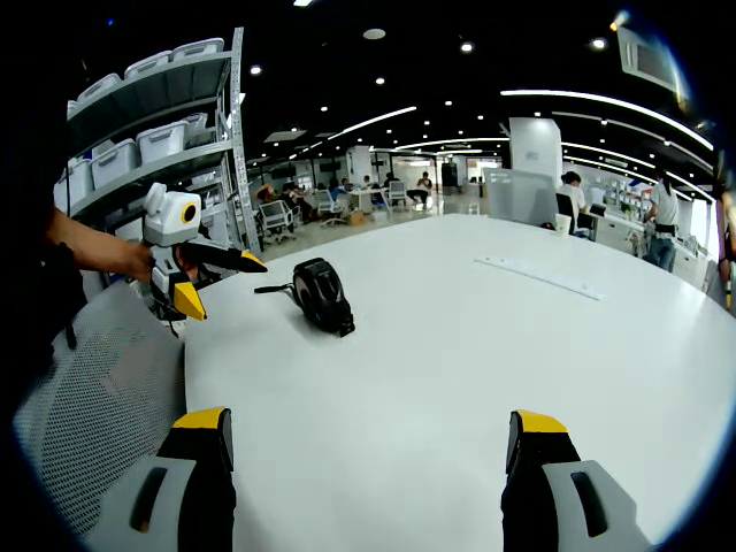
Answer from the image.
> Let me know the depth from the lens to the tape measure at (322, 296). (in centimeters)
approximately 30.1 centimeters
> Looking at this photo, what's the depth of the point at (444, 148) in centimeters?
approximately 497.1 centimeters
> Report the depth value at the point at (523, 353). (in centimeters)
approximately 21.8 centimeters
